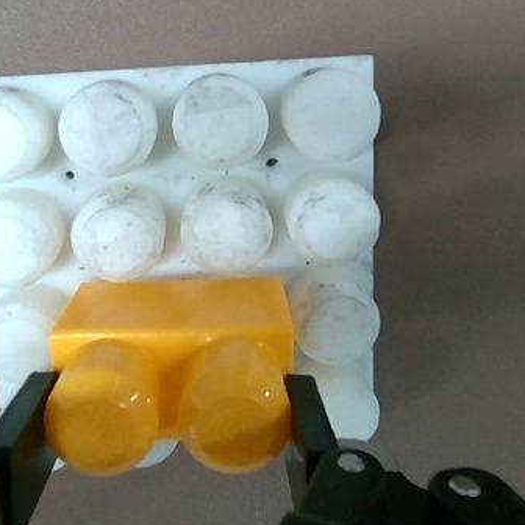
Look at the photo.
| the yellow block width | 5 cm |
| camera depth of the yellow block | 15 cm |
